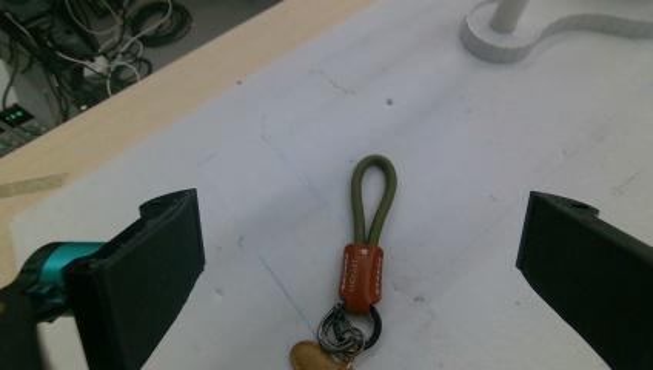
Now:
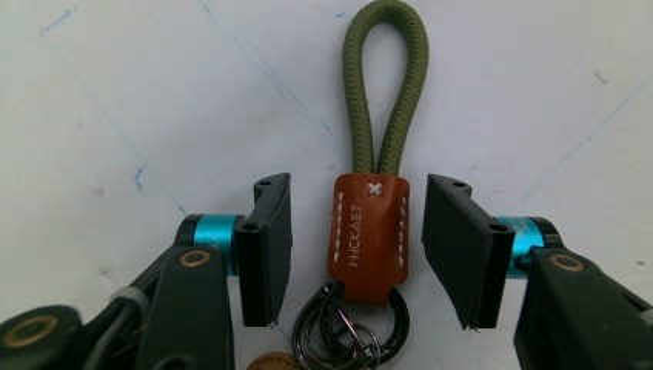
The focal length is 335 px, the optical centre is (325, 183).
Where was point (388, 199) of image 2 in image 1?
[371, 258]
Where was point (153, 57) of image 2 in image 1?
[252, 179]
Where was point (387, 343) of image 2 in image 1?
[370, 338]
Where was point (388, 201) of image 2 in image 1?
[371, 259]
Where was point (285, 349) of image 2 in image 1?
[312, 338]
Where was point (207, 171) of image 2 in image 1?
[277, 240]
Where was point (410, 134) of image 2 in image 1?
[386, 225]
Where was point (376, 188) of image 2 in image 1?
[364, 251]
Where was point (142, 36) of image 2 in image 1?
[247, 168]
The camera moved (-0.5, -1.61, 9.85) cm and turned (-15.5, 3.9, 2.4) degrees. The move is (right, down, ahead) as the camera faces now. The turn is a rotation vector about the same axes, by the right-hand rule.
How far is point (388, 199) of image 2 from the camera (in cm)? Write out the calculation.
In image 1: (371, 258)
Lens distortion: small
With the camera's turn undone = (371, 258) rotated by (15.5, -3.9, -2.4) degrees = (348, 164)
Parallax in x = 348 − 388 = -40 px
Pixels from centre = 348 − 325 = 23 px
Depth = (focal length × move right − pixels from centre × move ahead) ÷ parallax = (335 × (-0.5) − 23 × 9.85) ÷ (-40) = (-167.5 − 226.55) ÷ (-40) = -394.05 ÷ (-40) = 9.9 cm
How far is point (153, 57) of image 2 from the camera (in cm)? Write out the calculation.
In image 1: (252, 179)
Lens distortion: small
With the camera's turn undone = (252, 179) rotated by (15.5, -3.9, -2.4) degrees = (222, 89)
Parallax in x = 222 − 153 = 69 px
Pixels from centre = 222 − 325 = -103 px
Depth = (focal length × move right − pixels from centre × move ahead) ÷ parallax = (335 × (-0.5) − (-103) × 9.85) ÷ 69 = (-167.5 − (-1014.55)) ÷ 69 = 847.05 ÷ 69 = 12.3 cm
